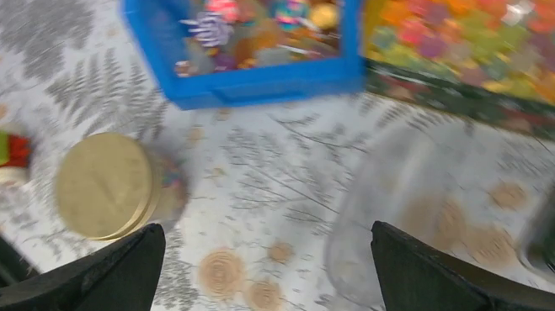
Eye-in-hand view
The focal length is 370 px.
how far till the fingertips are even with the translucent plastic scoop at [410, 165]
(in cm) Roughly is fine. 11 centimetres
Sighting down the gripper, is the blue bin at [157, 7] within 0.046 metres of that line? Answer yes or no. No
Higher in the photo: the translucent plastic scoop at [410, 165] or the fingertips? The translucent plastic scoop at [410, 165]
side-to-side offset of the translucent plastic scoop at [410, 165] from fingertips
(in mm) 111 millimetres right
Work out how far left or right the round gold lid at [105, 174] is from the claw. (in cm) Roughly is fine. 12 centimetres left
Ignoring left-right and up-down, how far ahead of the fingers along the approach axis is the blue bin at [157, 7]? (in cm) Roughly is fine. 18 centimetres
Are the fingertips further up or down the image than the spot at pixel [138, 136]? Down
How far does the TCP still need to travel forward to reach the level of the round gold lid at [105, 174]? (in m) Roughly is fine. 0.10 metres
